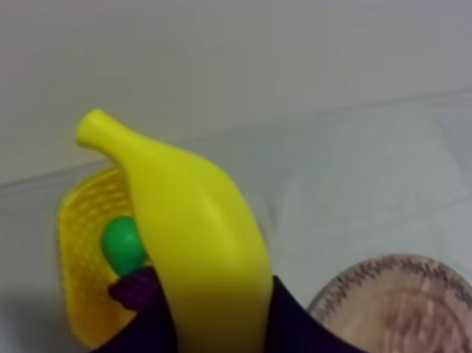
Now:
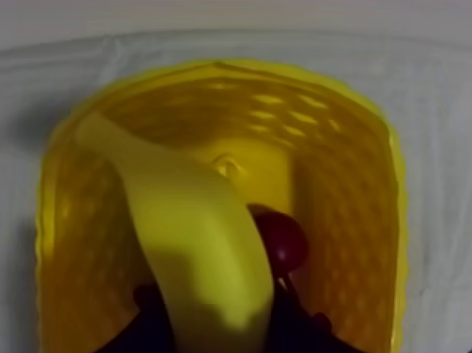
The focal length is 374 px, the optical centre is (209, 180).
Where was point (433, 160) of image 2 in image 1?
[274, 186]
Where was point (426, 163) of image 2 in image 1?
[270, 189]
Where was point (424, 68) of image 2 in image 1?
[261, 139]
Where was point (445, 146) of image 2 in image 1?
[281, 176]
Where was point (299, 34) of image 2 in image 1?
[184, 142]
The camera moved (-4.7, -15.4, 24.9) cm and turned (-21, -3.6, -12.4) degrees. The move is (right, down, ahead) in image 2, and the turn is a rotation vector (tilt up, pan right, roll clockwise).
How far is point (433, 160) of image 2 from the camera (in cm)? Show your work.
Match in image 1: (274, 186)
Lens distortion: too large to triangulate
Depth by eye ≈ 29.7 cm
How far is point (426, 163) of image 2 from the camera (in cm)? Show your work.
Match in image 1: (270, 189)
Lens distortion: too large to triangulate
Depth by eye ≈ 29.7 cm
